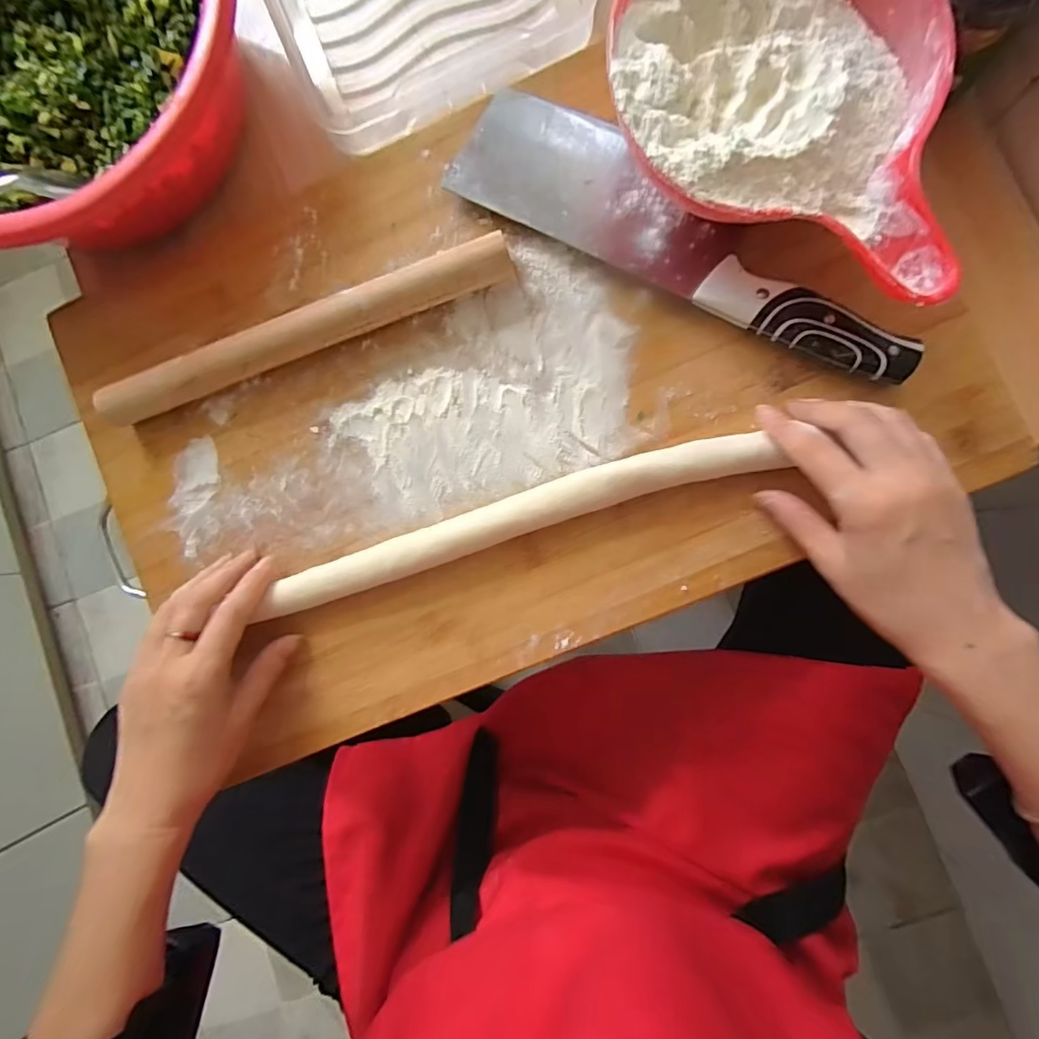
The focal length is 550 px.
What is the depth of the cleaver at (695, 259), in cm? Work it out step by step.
Edges: (471, 134), (922, 346)
Actual size ≈ 29.7 cm
Apparent size = √((922 - 471)² + (346 - 134)²) = 498 px
Distance = focal length × actual size / apparent size = 550 × 29.7 / 498 = 32.8 cm
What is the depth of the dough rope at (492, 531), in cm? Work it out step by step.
Edges: (269, 593), (772, 442)
Actual size ≈ 31.5 cm
Apparent size = √((772 - 269)² + (593 - 442)²) = 525 px
Distance = focal length × actual size / apparent size = 550 × 31.5 / 525 = 33.0 cm
